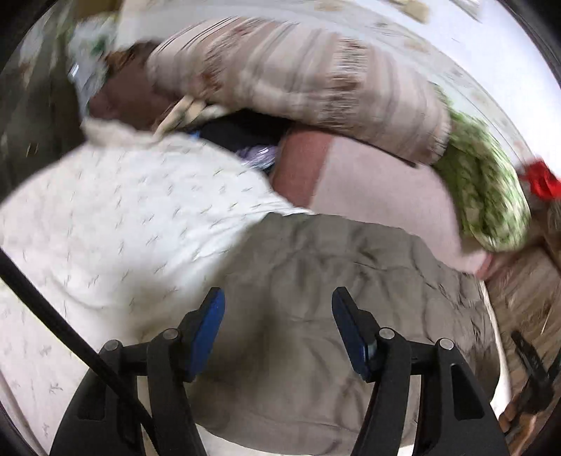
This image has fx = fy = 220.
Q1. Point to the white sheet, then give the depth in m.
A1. (123, 218), 0.285 m

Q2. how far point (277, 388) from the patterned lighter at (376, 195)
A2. Not found.

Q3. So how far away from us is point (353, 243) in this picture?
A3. Approximately 0.269 m.

